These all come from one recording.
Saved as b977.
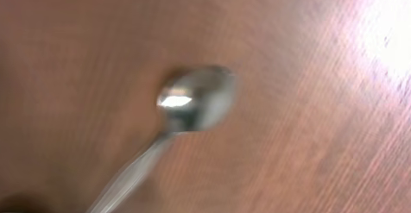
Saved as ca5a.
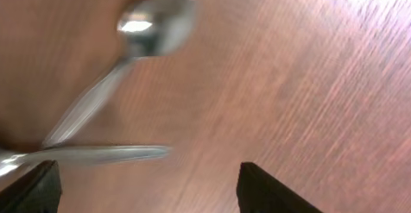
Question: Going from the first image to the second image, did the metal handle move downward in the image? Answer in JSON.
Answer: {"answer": "no"}

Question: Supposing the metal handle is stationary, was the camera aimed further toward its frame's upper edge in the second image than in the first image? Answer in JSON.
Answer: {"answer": "no"}

